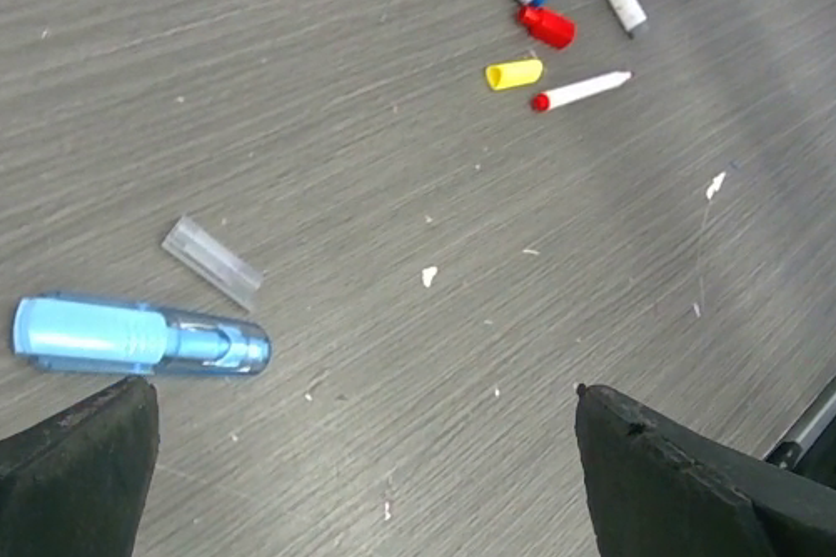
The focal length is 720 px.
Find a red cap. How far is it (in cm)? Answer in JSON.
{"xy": [551, 27], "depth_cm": 39.1}
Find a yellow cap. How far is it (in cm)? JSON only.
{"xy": [511, 74], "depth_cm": 37.4}
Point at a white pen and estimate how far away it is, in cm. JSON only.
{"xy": [629, 12], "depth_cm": 43.3}
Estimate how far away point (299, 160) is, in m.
0.311
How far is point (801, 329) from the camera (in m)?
0.465
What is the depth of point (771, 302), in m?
0.455
